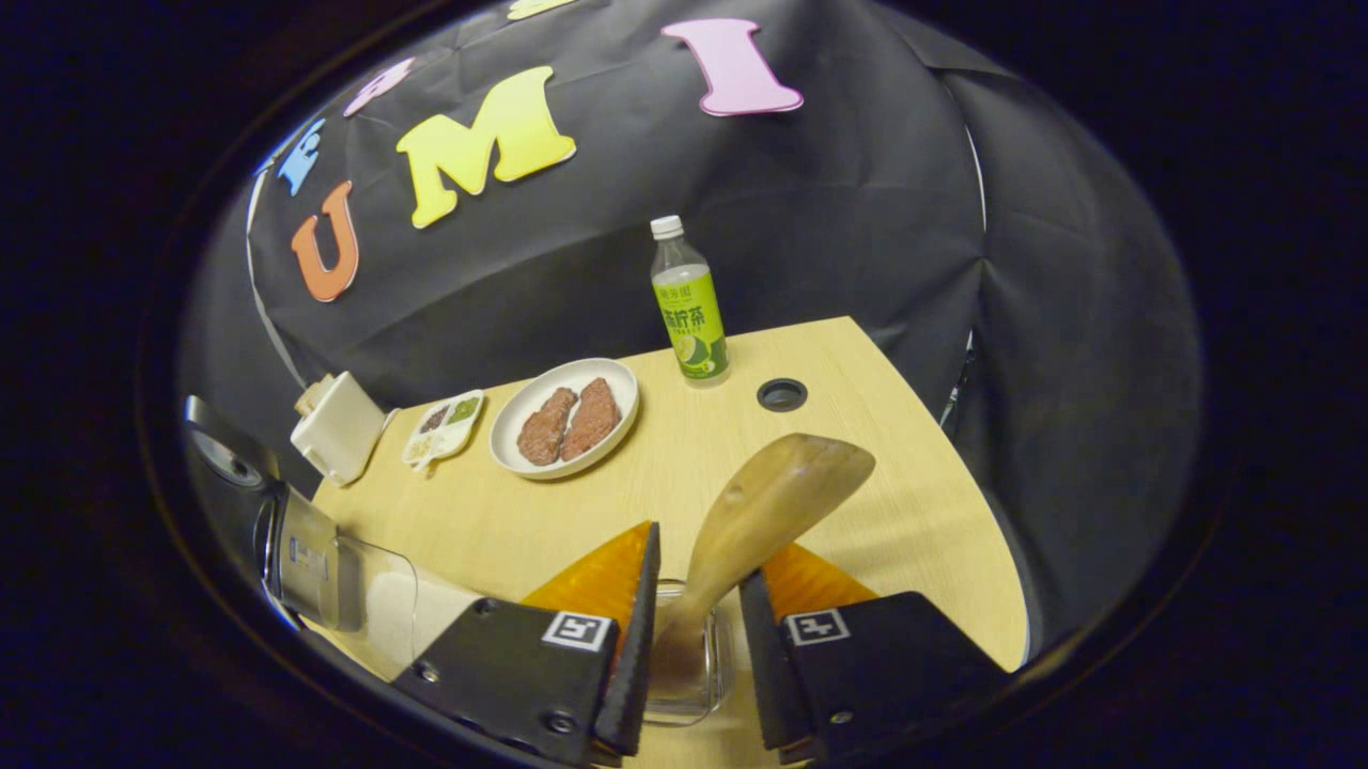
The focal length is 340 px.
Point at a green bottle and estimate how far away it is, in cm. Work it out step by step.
Position in the image: (681, 276)
Endpoints: (661, 308), (715, 295)
Size in the image = √((715 − 661)² + (308 − 295)²) = 56 px
Physical size ≈ 5.9 cm
Depth = focal length × physical size ÷ size in the image = 340 × 5.9 ÷ 56 = 35.8 cm
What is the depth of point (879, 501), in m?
0.233
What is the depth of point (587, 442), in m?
0.358
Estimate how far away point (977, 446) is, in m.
0.621
